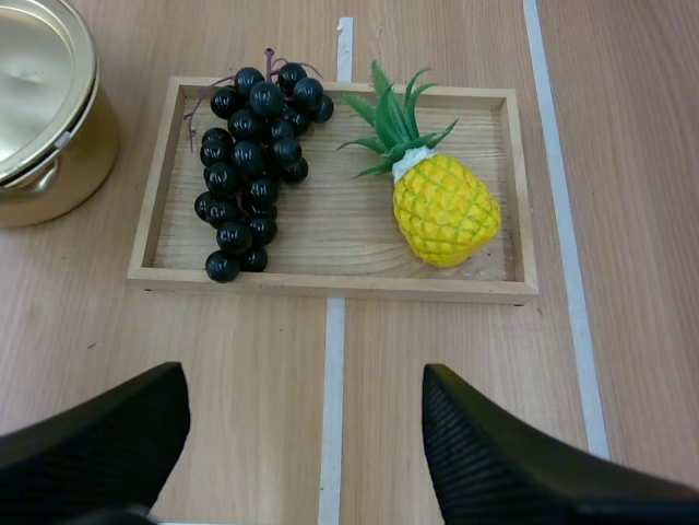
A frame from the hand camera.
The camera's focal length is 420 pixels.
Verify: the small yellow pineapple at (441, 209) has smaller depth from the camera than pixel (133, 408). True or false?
False
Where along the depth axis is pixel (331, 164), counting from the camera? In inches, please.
That's 12.3in.
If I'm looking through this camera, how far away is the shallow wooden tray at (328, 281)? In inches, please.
It's roughly 10.7in from the lens.
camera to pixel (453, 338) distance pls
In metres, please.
I'd estimate 0.282m.
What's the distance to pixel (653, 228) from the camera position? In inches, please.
Looks like 12.2in.
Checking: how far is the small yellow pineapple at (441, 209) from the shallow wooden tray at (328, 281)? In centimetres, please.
They're about 8.4cm apart.
